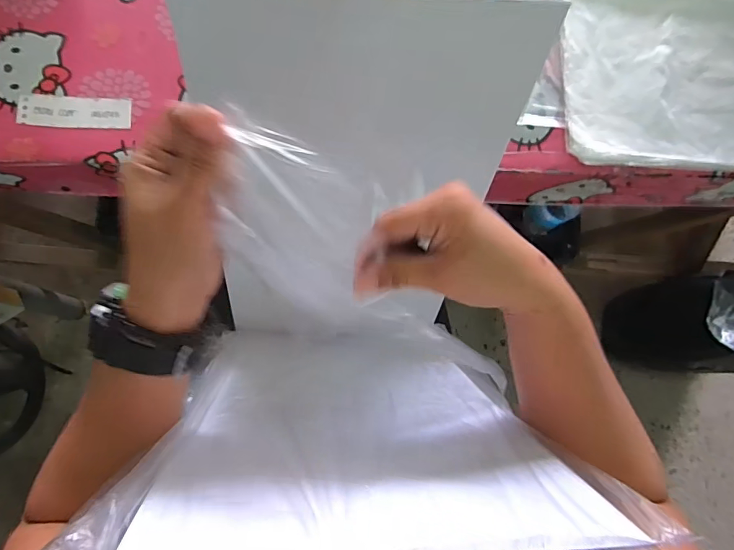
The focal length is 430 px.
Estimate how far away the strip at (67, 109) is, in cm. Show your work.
Endpoints: (15, 109), (131, 115)
True size ≈ 11.3 cm
Size in pixels = √((131 − 15)² + (115 − 109)²) = 116 px
Distance from the camera = focal length × true size ÷ size in pixels = 430 × 11.3 ÷ 116 = 41.9 cm
